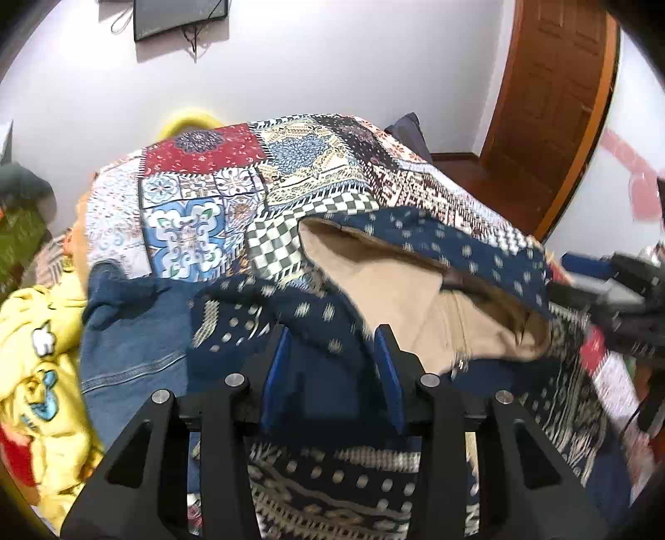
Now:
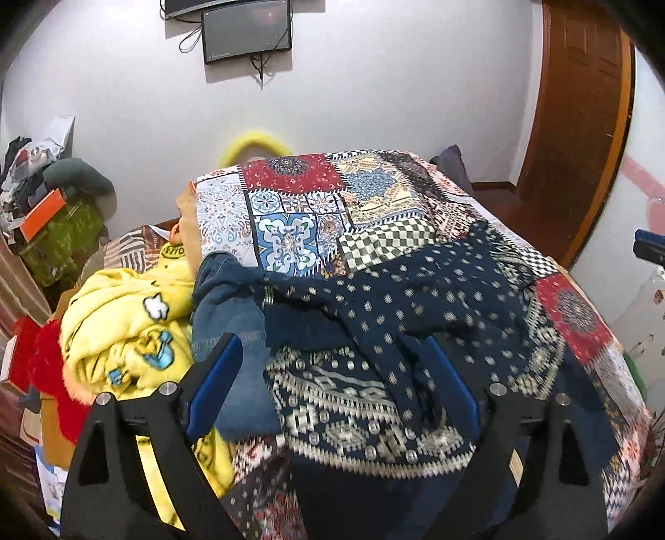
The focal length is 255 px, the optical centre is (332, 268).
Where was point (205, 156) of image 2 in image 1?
[138, 142]
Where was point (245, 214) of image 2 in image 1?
[135, 208]
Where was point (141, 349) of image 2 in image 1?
[29, 397]
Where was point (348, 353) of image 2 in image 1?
hidden
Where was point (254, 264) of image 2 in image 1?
[147, 271]
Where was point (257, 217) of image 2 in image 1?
[147, 210]
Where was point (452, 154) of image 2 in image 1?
[409, 122]
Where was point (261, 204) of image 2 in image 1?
[154, 193]
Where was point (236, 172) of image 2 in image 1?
[139, 156]
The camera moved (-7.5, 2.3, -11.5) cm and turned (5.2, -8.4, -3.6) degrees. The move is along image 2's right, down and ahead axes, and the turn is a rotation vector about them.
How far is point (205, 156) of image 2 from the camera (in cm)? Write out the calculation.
In image 1: (138, 142)
Lens distortion: too large to triangulate
Estimated depth ≈ 105.7 cm
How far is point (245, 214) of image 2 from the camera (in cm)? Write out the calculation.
In image 1: (135, 208)
Lens distortion: too large to triangulate
Estimated depth ≈ 43.6 cm
